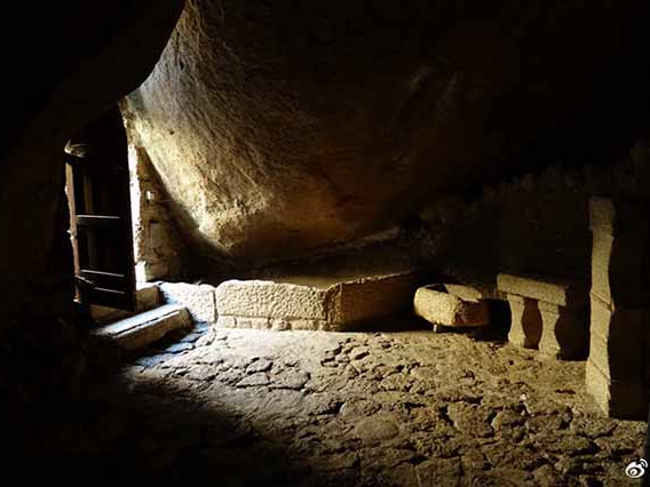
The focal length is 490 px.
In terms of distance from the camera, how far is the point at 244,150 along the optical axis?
4978 millimetres

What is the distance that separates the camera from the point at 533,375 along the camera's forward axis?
4.00 metres

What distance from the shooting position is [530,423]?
3234 millimetres

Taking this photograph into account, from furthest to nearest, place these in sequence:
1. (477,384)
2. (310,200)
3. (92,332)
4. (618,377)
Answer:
(310,200) → (92,332) → (477,384) → (618,377)

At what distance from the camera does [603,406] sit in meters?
3.33

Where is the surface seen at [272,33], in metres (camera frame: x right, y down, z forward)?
(-0.39, -1.57, 3.69)

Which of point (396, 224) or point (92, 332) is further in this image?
point (396, 224)

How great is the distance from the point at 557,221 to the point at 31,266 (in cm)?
441

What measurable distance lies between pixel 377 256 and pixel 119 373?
3.26m

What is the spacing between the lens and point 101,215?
15.6 ft

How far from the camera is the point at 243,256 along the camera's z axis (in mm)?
6472

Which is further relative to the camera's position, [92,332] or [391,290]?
[391,290]

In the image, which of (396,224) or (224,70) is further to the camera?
(396,224)

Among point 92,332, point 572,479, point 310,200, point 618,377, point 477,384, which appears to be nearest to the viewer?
point 572,479

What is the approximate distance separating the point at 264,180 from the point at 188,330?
6.12 feet

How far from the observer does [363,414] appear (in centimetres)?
345

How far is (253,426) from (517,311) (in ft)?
9.05

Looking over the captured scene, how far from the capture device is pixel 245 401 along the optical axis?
3.69 m

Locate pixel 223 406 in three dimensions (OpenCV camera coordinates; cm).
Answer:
(-74, 120, 362)

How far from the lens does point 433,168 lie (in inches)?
207

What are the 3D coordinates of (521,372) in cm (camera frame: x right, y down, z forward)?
(165, 108, 408)

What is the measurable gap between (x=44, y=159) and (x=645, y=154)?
160 inches

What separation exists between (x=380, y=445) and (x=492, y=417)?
0.85m
